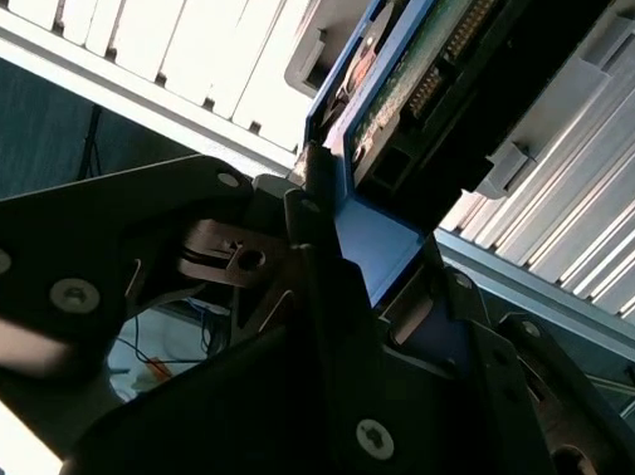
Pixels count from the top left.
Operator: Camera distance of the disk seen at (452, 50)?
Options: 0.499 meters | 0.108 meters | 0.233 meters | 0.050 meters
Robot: 0.108 meters
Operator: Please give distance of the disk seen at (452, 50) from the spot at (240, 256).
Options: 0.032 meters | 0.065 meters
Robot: 0.065 meters
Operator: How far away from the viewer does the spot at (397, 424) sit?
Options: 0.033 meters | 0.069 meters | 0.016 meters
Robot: 0.069 meters
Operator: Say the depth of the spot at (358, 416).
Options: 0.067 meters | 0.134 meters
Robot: 0.067 meters
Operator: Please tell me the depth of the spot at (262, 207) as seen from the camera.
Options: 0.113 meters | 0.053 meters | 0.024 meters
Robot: 0.113 meters
